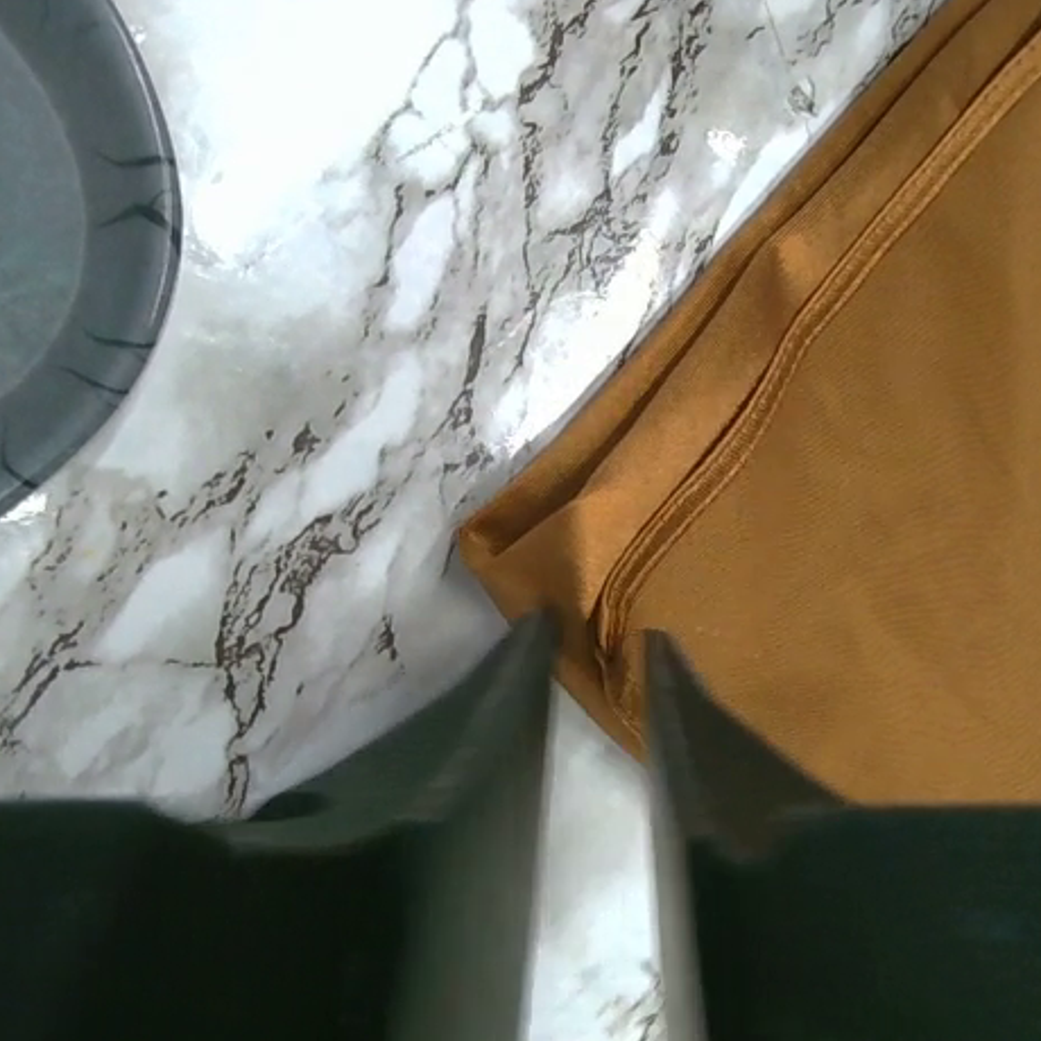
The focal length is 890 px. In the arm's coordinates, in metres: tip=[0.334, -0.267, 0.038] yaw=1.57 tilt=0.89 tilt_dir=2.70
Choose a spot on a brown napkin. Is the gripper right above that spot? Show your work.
Brown napkin: pixel (967, 476)
Going straight down, the gripper lands at: (563, 637)
Offset right in the image ≈ 0.107 m
Offset up in the image ≈ 0.027 m
Image right, in the arm's axes = (cos(yaw), sin(yaw)) = (cos(1.57), sin(1.57)) = (0.001, 1.000)
Image up, in the arm's axes = (-sin(yaw), cos(yaw)) = (-1.000, 0.001)
Move = offset right * image right + offset up * image up = 0.107 * (0.001, 1.000) + 0.027 * (-1.000, 0.001) = (-0.027, 0.107) m
Goal = tip + move = (0.334, -0.267) + (-0.027, 0.107) = (0.307, -0.160) m
Distance to move = sqrt((-0.027)^2 + 0.107^2) = 0.110 m
Lined up (within 0.02 m)? 0.110 >= 0.02, so no
